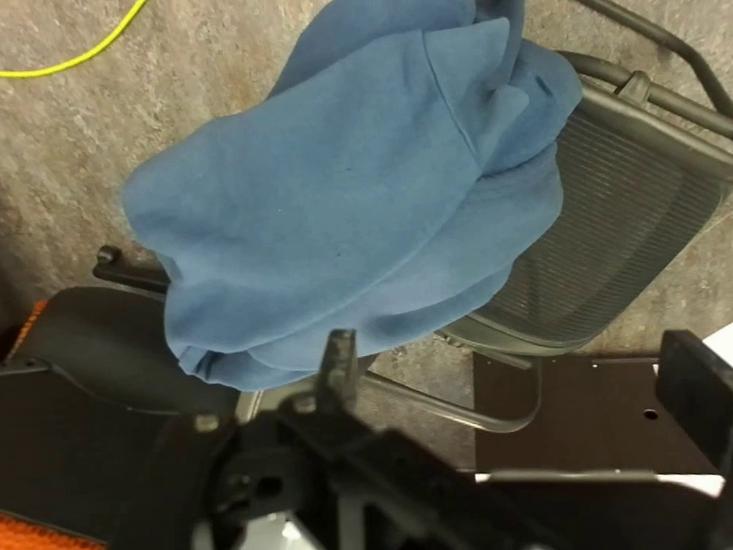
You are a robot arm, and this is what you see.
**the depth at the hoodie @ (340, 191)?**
35.6 centimeters

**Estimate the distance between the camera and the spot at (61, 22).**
121.5 centimeters

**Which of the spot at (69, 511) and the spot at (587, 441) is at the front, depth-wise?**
The spot at (69, 511)

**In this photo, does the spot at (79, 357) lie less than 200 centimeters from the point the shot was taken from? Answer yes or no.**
Yes

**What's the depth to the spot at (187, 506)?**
8.9 centimeters

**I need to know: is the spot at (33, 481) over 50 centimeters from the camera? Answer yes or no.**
Yes

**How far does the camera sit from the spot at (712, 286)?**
149.2 centimeters

